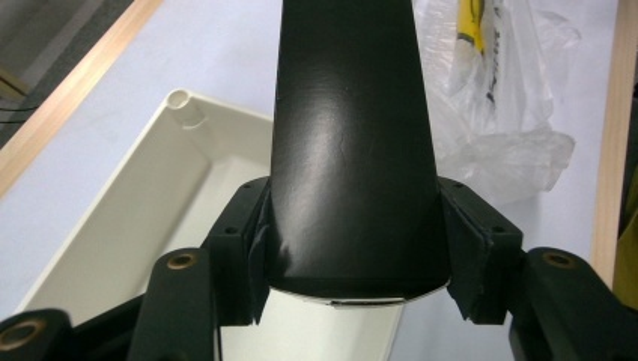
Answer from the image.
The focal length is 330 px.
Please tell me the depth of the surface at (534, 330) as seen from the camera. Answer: 63 millimeters.
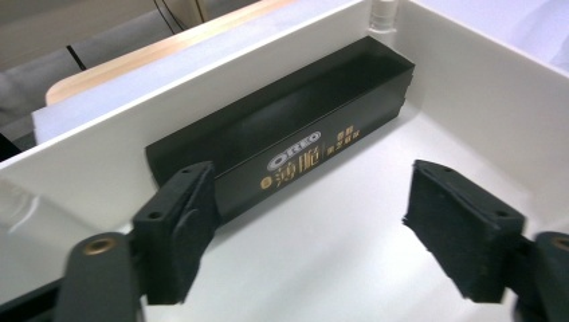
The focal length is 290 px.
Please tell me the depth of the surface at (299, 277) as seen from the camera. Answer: 183 millimeters.
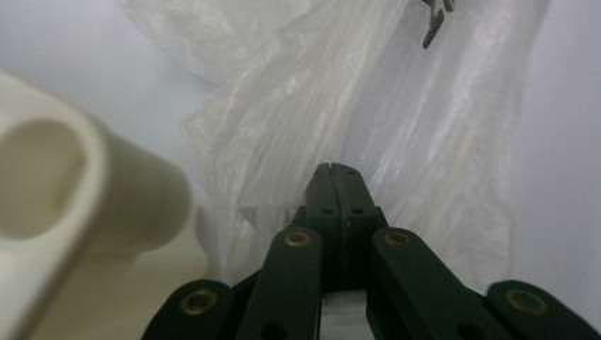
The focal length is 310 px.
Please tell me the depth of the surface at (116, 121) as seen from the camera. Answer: 141 millimeters.
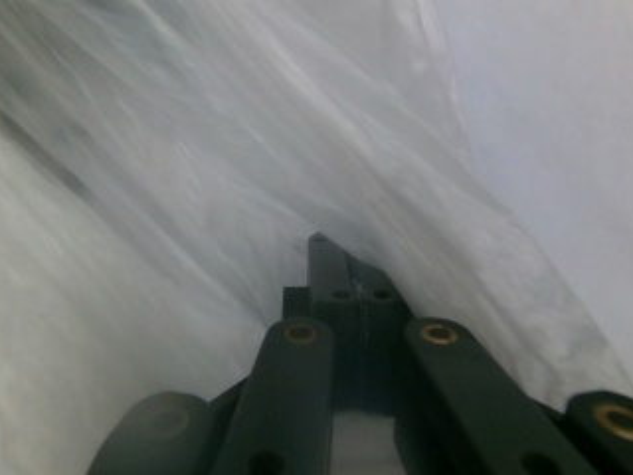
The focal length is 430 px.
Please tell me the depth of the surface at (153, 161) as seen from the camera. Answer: 109 millimeters.
